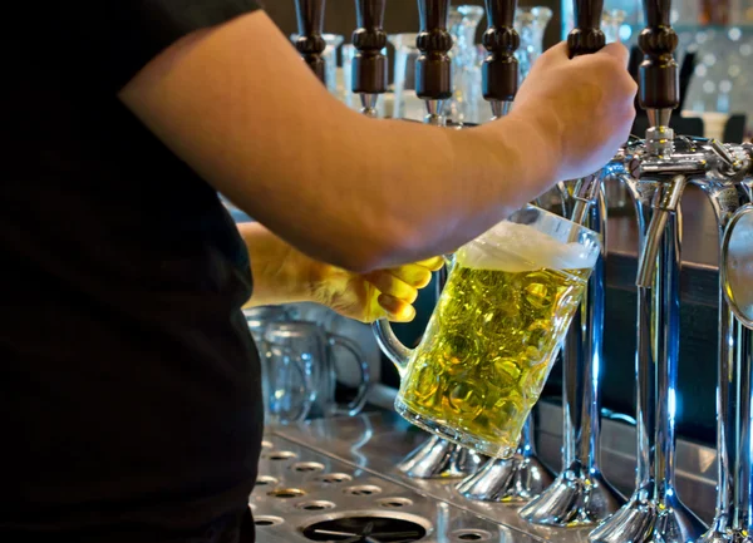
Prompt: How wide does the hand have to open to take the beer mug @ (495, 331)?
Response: 0.10m

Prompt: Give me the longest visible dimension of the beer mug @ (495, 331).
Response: 0.19m

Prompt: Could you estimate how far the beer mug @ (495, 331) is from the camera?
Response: 1.38m

